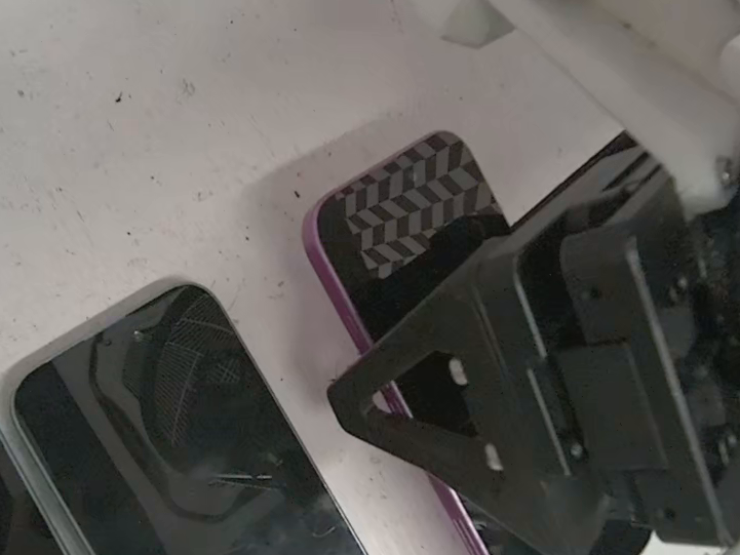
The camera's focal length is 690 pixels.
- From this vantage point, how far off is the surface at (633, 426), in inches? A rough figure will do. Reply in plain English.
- From where the picture was taken, the surface at (633, 426) is about 5 in away.
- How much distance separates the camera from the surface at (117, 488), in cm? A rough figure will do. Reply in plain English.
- Along the camera's viewing axis, the surface at (117, 488) is 19 cm out.
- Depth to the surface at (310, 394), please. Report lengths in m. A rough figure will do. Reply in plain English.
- Relative to the camera, the surface at (310, 394) sits at a depth of 0.23 m.
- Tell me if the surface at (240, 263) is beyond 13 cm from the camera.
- Yes.
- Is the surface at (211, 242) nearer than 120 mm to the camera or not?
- No.
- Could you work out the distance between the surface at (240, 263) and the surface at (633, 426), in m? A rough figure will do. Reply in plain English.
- The surface at (240, 263) and the surface at (633, 426) sit about 0.14 m from each other.
